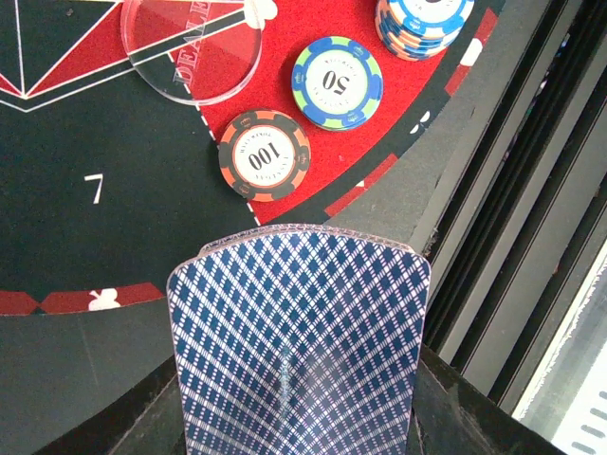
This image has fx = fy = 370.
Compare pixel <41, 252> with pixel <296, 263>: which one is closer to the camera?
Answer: pixel <296, 263>
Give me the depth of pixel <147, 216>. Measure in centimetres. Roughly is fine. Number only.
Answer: 18
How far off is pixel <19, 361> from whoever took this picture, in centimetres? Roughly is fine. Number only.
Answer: 18
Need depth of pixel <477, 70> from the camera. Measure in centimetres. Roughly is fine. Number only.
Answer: 19
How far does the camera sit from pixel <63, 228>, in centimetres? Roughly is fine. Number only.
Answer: 17
